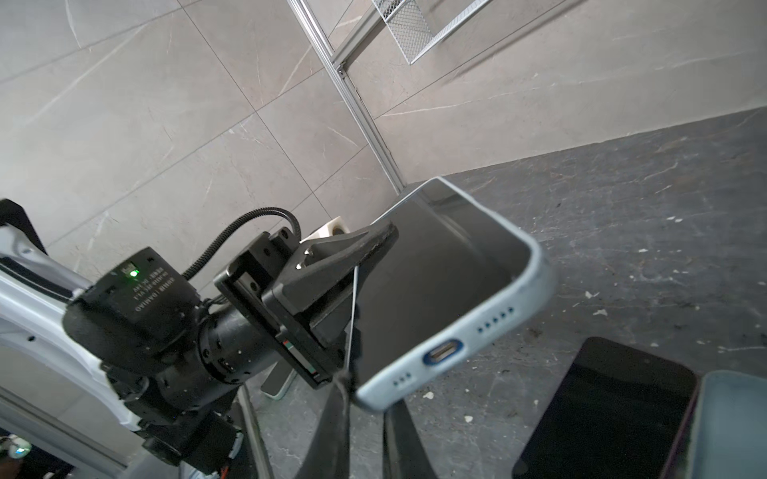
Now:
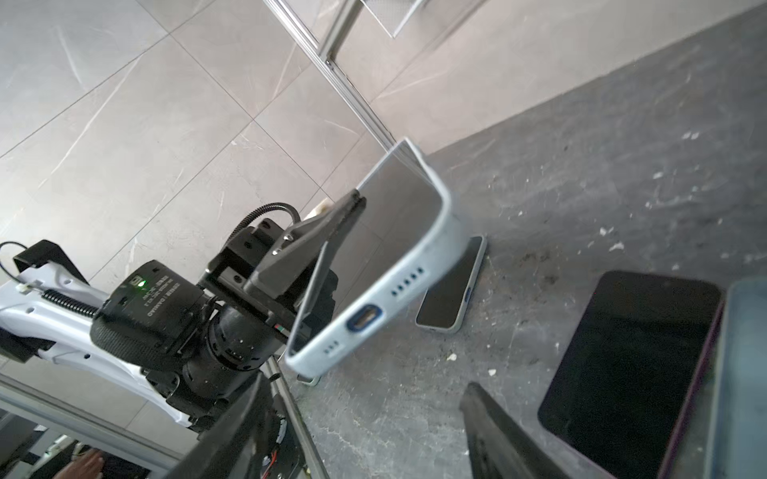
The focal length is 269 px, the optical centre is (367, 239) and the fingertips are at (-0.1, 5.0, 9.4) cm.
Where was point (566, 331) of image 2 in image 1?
[546, 390]
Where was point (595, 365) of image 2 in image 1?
[574, 429]
